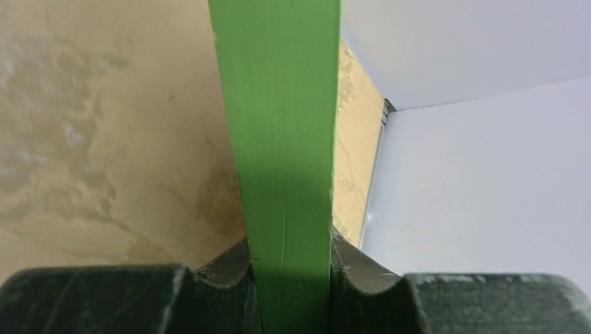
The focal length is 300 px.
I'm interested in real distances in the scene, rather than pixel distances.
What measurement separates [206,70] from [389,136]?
1.909 feet

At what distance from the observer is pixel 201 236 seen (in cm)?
36.1

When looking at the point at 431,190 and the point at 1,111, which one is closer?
the point at 1,111

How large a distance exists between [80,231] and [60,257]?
2.5cm

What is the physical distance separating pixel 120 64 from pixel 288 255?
32.0 cm

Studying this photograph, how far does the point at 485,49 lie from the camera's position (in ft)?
2.01

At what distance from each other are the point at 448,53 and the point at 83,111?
66.6 centimetres

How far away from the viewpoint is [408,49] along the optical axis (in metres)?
0.66

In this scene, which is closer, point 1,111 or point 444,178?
point 1,111

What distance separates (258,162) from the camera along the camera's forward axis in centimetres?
7.4

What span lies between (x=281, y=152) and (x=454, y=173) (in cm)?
69.9

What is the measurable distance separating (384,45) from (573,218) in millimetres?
484

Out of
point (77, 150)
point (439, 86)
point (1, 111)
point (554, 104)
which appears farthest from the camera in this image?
point (439, 86)

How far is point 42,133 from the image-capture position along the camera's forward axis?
259mm

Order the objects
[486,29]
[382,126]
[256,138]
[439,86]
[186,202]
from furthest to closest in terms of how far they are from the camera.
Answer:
[382,126] → [439,86] → [486,29] → [186,202] → [256,138]

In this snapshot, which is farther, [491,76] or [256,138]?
[491,76]

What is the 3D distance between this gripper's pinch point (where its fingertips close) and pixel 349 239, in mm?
506

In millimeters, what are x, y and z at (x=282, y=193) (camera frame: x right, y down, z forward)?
(-5, 6, 78)

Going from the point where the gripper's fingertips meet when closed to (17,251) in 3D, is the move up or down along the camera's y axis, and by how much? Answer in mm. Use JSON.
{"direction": "down", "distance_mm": 39}

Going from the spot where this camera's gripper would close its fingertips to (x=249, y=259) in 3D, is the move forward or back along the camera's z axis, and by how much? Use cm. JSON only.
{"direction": "back", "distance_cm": 5.9}

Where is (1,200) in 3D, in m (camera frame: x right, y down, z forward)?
(-0.238, 0.023, 0.238)

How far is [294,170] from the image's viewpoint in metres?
0.08

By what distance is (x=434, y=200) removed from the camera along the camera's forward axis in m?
0.68

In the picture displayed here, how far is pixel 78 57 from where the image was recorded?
0.929 ft

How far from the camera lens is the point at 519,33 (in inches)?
22.21

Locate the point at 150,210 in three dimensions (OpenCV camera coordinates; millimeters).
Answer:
(-159, 41, 317)

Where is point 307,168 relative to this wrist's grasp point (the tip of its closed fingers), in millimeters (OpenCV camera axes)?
(4, -27, -73)
